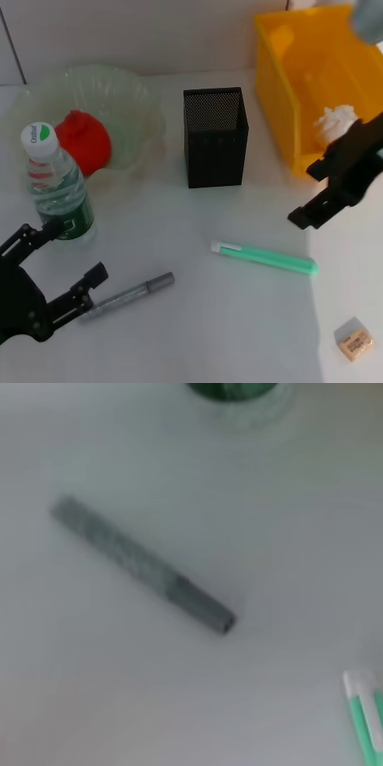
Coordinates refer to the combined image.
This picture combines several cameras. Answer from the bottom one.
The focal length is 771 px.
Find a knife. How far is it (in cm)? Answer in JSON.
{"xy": [142, 564], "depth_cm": 37.0}
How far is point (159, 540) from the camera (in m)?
0.387
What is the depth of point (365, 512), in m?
0.382
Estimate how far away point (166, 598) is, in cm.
36.2
